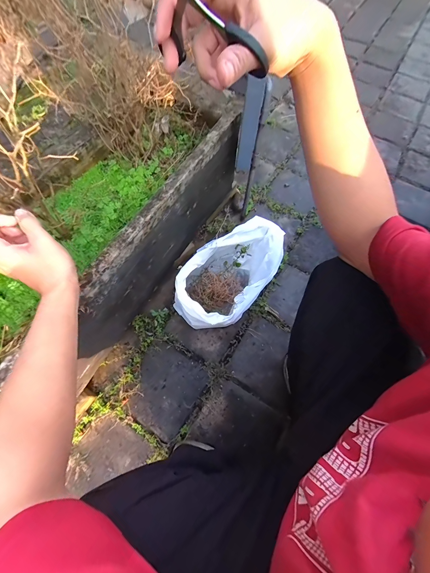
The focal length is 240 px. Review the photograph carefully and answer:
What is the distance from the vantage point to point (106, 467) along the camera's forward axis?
56.8 cm

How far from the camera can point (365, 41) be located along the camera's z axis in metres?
1.653

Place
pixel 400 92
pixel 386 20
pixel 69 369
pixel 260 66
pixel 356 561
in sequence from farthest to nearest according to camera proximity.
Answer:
pixel 386 20, pixel 400 92, pixel 69 369, pixel 260 66, pixel 356 561

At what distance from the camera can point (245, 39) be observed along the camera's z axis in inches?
7.64

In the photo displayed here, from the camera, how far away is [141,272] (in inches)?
22.71

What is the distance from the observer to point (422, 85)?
1.371 metres

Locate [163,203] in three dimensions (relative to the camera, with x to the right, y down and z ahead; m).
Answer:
(-0.104, -0.169, 0.488)

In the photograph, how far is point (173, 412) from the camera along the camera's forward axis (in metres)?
0.620

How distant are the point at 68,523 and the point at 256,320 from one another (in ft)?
1.988

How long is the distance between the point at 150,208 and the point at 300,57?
1.080 feet

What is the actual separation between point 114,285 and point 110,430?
375 millimetres

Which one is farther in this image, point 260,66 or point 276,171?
point 276,171

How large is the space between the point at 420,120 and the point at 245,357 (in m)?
1.492

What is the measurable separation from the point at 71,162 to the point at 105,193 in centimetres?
10.2

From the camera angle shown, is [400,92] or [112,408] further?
[400,92]

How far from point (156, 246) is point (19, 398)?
41.2 centimetres

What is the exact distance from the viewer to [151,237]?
1.762 feet

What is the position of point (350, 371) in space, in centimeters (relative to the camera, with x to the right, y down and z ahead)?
(20.4, 12.7, 36.2)

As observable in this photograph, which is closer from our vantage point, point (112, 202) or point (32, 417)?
point (32, 417)

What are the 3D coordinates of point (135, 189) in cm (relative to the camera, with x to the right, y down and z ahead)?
(-18.6, -22.8, 56.4)

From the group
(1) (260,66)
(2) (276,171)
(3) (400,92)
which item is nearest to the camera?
(1) (260,66)

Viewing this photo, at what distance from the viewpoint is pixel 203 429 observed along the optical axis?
60.5 cm

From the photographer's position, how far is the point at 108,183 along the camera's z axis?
60.0 cm
